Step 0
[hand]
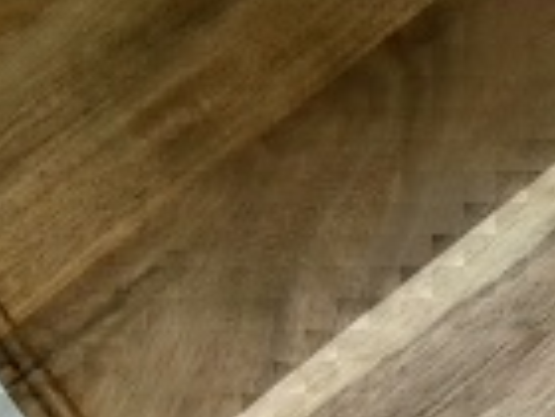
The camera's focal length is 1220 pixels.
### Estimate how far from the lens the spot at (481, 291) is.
43 centimetres

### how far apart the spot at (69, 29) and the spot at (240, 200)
9 centimetres

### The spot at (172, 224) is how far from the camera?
44 centimetres

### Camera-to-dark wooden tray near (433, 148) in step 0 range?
43 centimetres

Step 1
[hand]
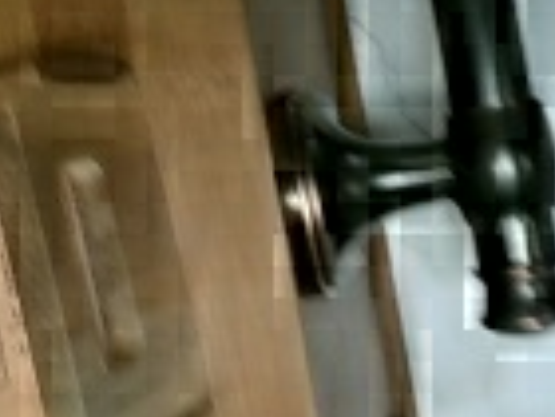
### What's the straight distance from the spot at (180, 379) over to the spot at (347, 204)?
7 centimetres

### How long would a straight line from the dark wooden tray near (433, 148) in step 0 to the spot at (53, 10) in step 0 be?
15 centimetres

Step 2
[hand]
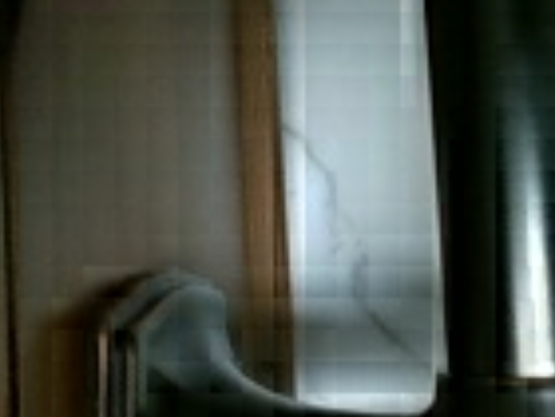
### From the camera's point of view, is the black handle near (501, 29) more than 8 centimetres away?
yes

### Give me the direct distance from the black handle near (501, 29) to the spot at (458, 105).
1 centimetre

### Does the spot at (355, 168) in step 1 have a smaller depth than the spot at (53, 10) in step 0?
yes

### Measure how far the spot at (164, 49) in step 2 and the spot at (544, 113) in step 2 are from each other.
6 centimetres

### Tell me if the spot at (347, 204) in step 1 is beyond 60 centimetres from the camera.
no

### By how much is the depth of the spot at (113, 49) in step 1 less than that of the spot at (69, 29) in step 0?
17 centimetres

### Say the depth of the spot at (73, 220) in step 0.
44 centimetres

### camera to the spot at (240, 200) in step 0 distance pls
44 centimetres

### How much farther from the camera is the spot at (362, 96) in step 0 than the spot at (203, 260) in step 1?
16 centimetres

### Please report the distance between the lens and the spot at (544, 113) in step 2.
14 centimetres

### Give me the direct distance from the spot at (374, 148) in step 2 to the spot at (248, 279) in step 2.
4 centimetres

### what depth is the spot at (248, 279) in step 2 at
22 centimetres

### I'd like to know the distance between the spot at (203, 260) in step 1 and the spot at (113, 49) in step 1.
5 centimetres

